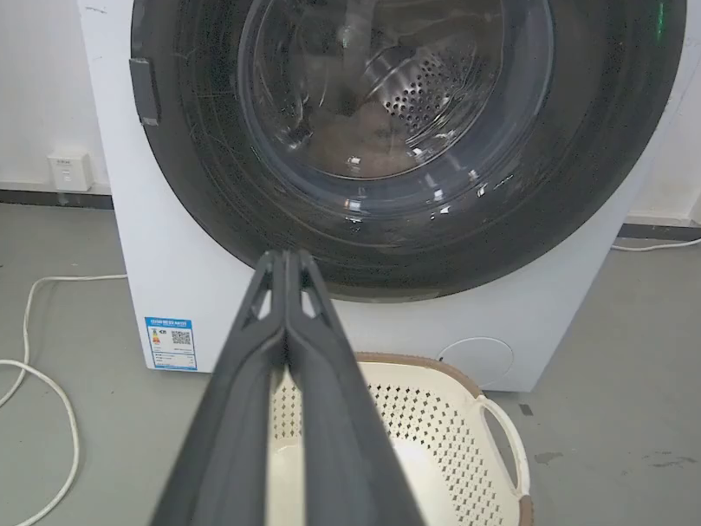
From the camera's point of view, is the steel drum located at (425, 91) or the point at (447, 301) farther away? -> The point at (447, 301).
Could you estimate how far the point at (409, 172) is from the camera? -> 0.52 m.
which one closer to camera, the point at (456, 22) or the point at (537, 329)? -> The point at (456, 22).
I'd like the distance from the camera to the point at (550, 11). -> 0.39 m.
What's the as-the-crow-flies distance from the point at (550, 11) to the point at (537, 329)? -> 0.41 m.
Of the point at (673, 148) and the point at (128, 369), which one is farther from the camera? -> The point at (673, 148).
